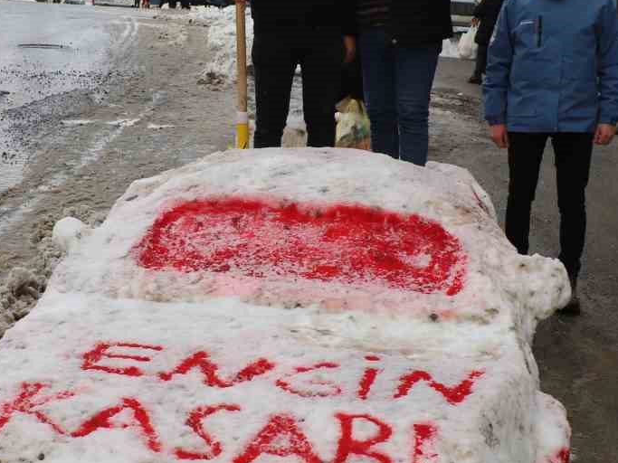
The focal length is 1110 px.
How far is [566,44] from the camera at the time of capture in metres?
4.98

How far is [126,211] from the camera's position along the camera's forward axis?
326cm

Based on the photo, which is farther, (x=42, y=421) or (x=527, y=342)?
(x=527, y=342)

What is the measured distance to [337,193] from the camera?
314cm

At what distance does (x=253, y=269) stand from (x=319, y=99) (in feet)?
10.2

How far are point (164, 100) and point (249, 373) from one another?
28.2 ft

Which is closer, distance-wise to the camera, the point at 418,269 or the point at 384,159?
the point at 418,269

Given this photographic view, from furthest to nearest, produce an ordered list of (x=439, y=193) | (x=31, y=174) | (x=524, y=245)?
(x=31, y=174) > (x=524, y=245) > (x=439, y=193)

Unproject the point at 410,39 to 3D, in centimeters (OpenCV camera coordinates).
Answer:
(49, -94, 545)

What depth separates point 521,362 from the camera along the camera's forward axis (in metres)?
2.68

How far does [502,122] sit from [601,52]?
530 mm

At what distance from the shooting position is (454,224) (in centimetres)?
310

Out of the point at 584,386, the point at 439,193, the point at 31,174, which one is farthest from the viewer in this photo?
the point at 31,174

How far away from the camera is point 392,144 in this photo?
590 cm

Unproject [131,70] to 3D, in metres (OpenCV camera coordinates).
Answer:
(-2.20, -2.00, 13.67)

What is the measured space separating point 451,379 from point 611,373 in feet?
6.94

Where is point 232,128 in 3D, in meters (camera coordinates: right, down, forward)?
(-0.63, -0.84, 9.07)

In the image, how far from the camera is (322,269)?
9.60ft

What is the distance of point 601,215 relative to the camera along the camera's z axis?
708 centimetres

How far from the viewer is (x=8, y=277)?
4.73 meters

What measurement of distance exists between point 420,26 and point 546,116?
2.66ft

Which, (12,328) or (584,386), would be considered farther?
(584,386)

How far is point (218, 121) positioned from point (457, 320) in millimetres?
6825
